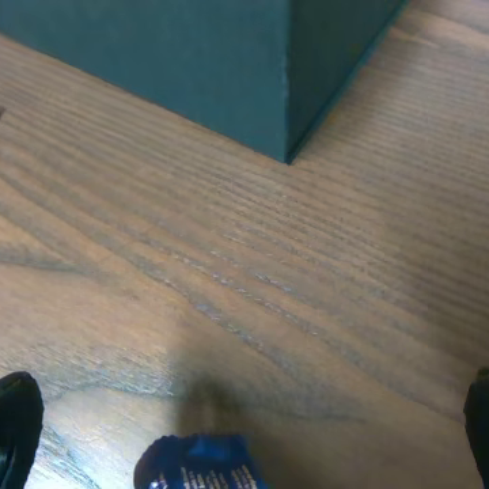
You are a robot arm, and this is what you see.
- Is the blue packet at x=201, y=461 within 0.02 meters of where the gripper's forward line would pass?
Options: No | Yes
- No
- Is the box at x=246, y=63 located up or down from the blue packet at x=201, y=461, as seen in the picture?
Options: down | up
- up
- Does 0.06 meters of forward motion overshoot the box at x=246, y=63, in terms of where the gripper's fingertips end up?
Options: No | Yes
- No
